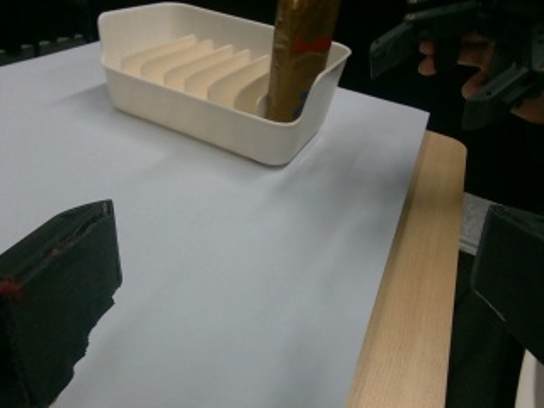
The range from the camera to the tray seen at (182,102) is 344 millimeters.
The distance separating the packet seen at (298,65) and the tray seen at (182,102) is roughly 113 millimeters.
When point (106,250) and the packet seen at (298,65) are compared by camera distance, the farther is the packet seen at (298,65).
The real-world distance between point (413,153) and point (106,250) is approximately 398 millimeters.
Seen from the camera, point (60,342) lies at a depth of 67 millimeters.
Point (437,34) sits 268 millimeters from the camera.
